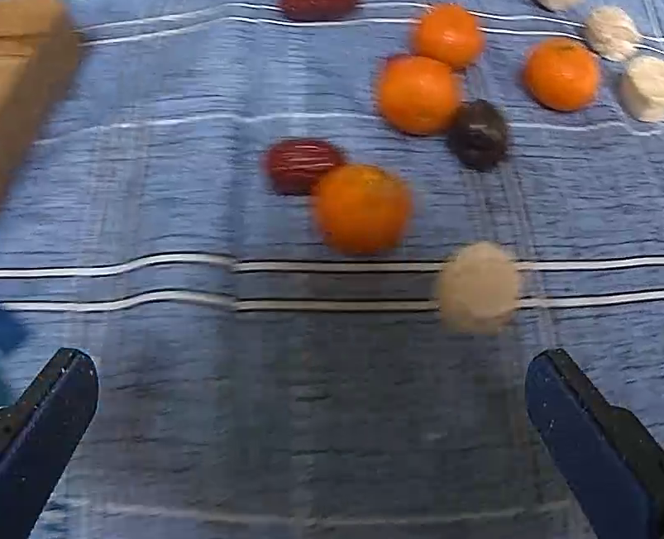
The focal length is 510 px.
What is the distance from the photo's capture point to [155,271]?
0.575 ft

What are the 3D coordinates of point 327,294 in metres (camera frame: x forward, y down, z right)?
(0.174, 0.009, -0.001)

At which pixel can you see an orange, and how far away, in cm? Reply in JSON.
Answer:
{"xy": [361, 207], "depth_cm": 16.3}

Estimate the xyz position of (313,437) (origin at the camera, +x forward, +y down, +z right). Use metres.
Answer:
(0.152, 0.052, -0.005)

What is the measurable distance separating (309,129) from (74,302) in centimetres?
11.8

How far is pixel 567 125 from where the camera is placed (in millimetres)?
210

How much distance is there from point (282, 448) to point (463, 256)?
0.275 ft

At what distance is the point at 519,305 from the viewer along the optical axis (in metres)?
0.17

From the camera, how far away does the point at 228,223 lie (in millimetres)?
185

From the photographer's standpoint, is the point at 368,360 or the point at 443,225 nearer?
the point at 368,360

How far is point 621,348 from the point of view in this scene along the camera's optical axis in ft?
0.53

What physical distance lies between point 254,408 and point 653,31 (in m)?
0.31

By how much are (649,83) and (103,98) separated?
0.27 metres

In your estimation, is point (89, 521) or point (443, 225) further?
point (443, 225)

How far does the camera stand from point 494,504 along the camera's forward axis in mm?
141

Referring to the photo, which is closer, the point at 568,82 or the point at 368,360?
the point at 368,360

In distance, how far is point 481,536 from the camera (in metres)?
0.14

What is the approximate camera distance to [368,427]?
15.4cm
